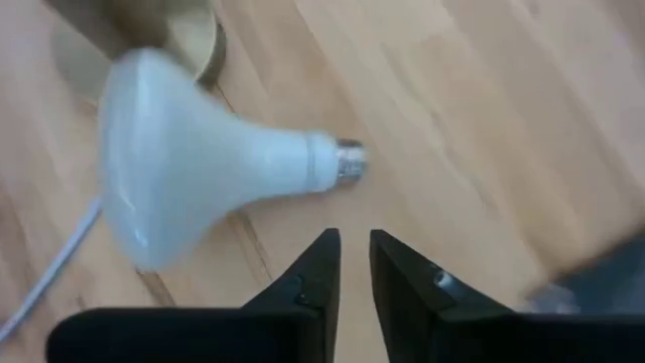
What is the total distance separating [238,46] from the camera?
20.7cm

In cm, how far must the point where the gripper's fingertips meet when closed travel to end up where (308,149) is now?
6.2

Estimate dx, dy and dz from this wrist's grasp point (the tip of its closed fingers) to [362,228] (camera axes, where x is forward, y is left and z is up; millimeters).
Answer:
(80, -11, -7)

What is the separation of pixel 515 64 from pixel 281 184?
171 millimetres

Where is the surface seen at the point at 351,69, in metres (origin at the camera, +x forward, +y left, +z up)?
(0.206, -0.017, 0.072)

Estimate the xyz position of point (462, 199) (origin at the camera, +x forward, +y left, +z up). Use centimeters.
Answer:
(19.3, -8.1, -0.9)

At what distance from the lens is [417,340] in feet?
0.218

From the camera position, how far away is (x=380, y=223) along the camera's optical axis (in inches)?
7.47

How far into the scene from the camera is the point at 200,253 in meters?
0.185

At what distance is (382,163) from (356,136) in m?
0.023

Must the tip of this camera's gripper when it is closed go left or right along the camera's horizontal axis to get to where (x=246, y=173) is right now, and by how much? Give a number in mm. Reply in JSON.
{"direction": "left", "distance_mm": 44}

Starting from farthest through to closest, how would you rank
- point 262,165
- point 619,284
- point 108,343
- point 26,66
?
1. point 26,66
2. point 619,284
3. point 262,165
4. point 108,343

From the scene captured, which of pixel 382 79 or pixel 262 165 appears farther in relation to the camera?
pixel 382 79

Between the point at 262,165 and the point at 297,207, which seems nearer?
the point at 262,165

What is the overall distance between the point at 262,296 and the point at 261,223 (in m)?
0.128

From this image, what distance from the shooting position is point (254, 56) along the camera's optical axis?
20.6 cm

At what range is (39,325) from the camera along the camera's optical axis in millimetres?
177

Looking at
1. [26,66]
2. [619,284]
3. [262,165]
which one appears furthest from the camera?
[26,66]

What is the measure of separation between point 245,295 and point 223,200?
7.2 cm

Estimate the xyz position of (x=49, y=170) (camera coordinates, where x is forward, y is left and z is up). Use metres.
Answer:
(0.192, 0.162, 0.008)

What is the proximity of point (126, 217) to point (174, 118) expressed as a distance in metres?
0.038

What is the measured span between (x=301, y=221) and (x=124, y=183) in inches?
3.88

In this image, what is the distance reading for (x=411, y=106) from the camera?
20.2 cm

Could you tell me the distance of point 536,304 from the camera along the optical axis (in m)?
0.181

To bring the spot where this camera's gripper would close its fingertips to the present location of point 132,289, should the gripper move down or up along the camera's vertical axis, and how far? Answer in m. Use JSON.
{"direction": "down", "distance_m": 0.041}

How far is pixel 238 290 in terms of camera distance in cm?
18.2
